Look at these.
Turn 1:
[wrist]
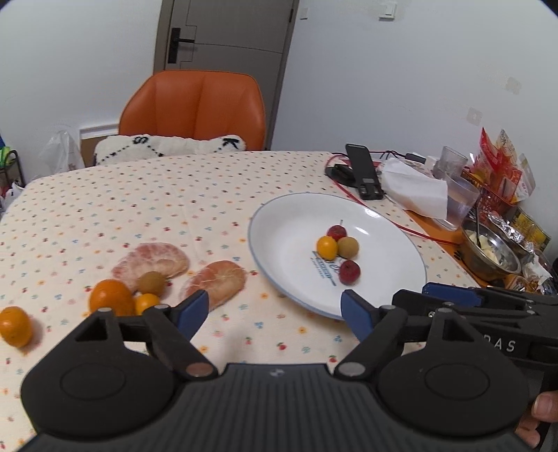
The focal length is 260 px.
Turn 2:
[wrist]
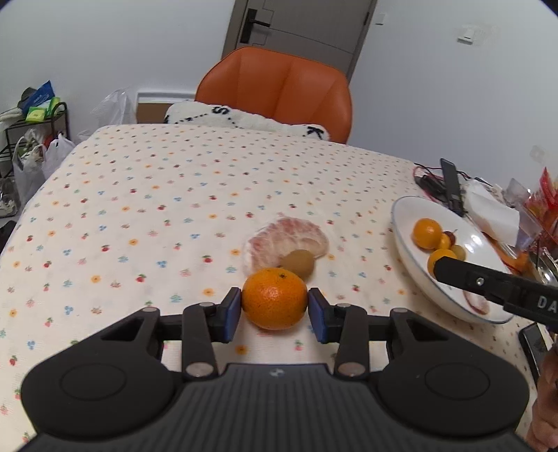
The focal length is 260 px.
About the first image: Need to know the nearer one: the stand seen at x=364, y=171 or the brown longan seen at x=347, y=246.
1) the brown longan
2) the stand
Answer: 1) the brown longan
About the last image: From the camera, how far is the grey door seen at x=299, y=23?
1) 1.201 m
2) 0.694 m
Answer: 1) 1.201 m
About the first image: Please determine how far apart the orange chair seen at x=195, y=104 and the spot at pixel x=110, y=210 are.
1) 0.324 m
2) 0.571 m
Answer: 2) 0.571 m
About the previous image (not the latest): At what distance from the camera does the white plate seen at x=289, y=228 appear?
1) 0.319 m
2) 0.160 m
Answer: 1) 0.319 m
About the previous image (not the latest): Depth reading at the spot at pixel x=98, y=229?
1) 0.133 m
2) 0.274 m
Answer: 2) 0.274 m
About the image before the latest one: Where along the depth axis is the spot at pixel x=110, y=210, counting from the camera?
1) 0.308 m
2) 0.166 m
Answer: 1) 0.308 m
